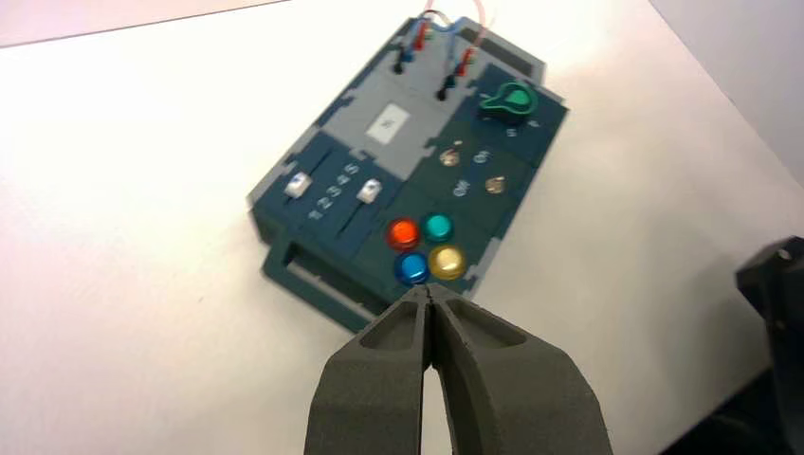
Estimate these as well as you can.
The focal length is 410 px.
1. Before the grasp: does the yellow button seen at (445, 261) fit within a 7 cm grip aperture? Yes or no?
yes
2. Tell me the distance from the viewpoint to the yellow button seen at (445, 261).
37.0 cm
